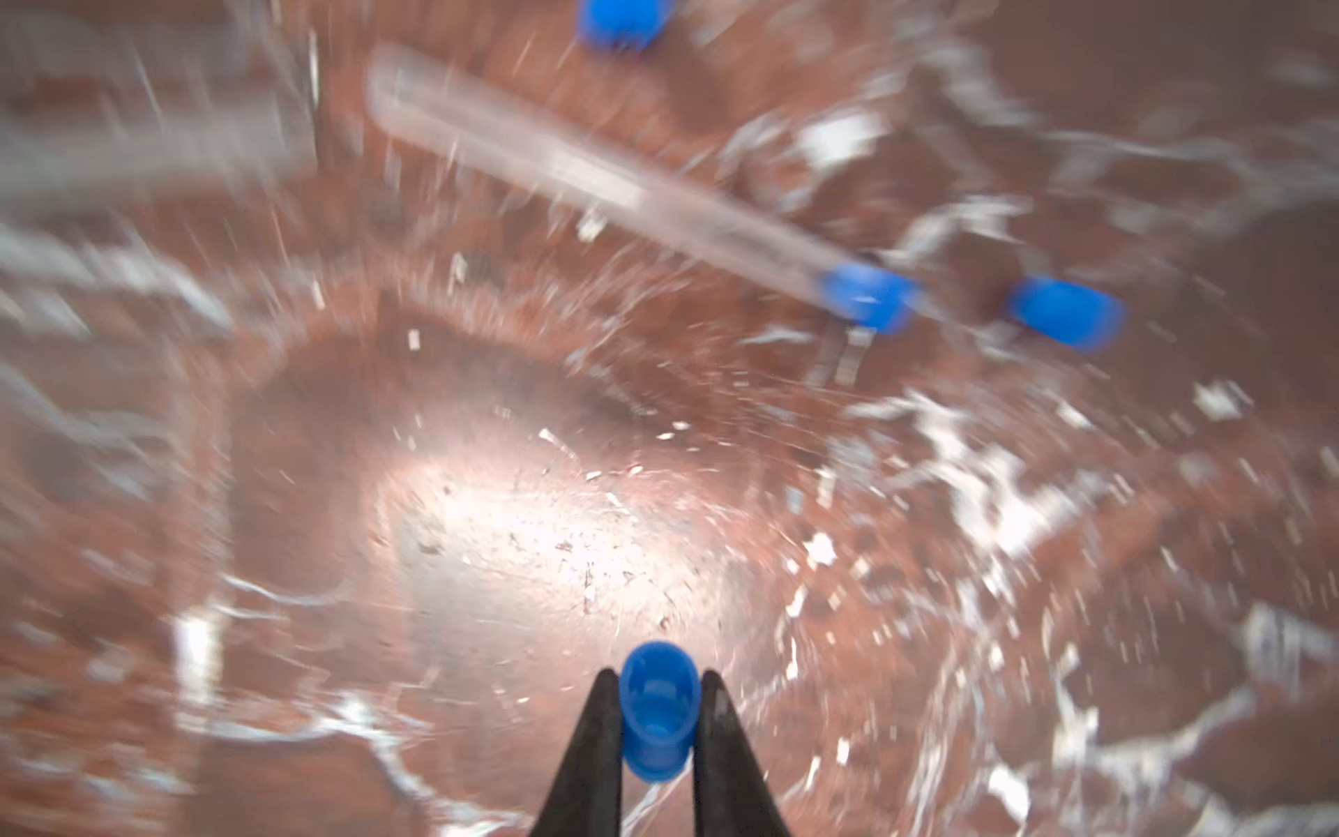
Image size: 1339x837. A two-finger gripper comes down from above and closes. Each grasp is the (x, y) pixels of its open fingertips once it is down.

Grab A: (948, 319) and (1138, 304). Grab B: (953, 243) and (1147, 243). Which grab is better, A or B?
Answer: A

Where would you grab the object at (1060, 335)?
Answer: [[1032, 377], [1054, 243]]

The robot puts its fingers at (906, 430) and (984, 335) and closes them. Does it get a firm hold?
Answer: No

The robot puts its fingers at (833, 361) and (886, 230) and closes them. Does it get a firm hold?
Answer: Yes

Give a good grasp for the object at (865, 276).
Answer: [[820, 347], [893, 239]]

